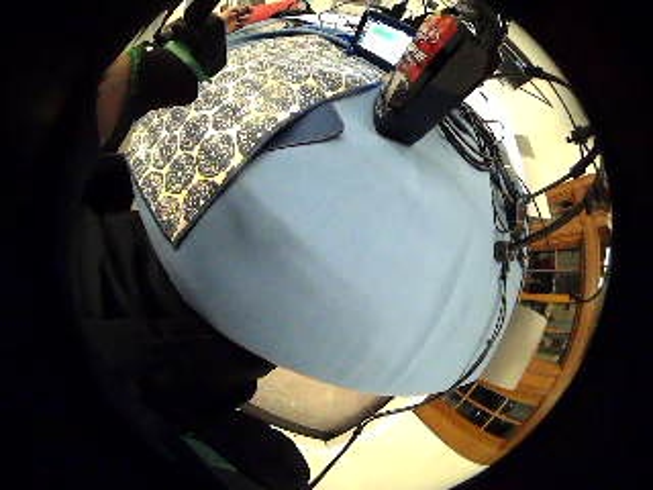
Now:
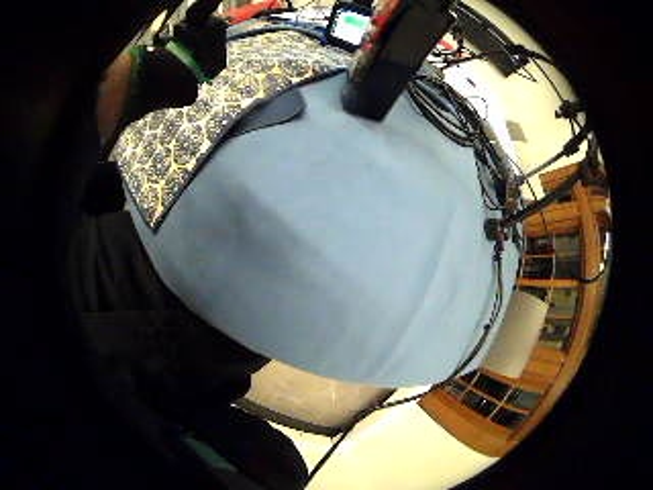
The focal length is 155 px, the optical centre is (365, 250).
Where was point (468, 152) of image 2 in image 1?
[484, 176]
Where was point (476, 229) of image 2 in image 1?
[487, 251]
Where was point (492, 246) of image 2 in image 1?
[500, 267]
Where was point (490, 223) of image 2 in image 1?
[500, 246]
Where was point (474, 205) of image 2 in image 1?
[487, 228]
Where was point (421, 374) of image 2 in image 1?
[429, 388]
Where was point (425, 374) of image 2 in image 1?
[429, 386]
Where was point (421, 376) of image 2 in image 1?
[425, 388]
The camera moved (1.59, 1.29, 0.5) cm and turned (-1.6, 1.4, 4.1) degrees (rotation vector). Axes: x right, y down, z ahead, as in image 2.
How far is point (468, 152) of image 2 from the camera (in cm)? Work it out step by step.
In image 1: (484, 176)
Lens distortion: too large to triangulate
Estimated depth ≈ 20.8 cm
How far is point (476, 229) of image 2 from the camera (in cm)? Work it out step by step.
In image 1: (487, 251)
Lens distortion: too large to triangulate
Estimated depth ≈ 18.5 cm
